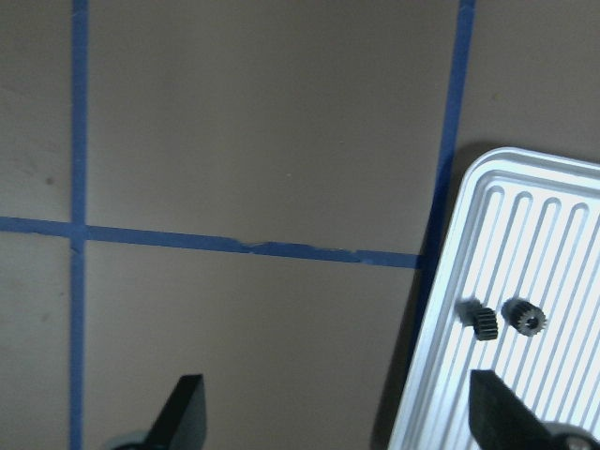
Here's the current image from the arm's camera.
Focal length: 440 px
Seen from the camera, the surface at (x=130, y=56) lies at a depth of 274 millimetres.
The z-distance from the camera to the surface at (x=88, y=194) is 290 millimetres.
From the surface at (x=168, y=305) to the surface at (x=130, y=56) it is 166 millimetres.
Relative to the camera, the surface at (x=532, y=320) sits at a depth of 306 millimetres.
